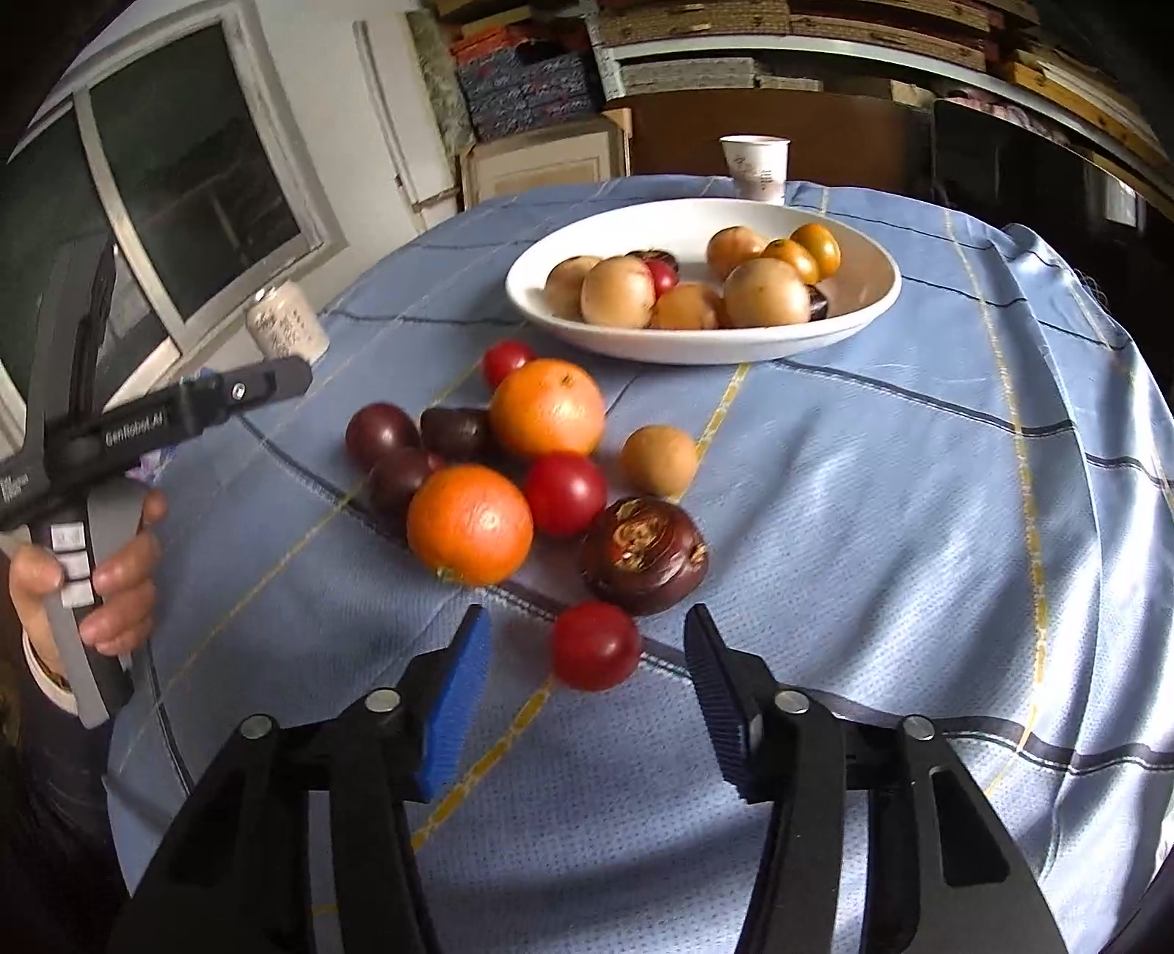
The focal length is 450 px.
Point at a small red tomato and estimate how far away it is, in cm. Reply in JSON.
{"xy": [596, 643], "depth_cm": 12.4}
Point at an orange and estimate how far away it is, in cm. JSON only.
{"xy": [548, 409], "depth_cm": 17.1}
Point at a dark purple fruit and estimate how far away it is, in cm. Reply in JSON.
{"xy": [642, 558], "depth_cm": 14.2}
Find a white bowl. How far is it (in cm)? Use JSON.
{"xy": [679, 227], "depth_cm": 33.5}
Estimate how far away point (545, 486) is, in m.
0.158
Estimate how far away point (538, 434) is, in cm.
17.2
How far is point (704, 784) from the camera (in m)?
0.107
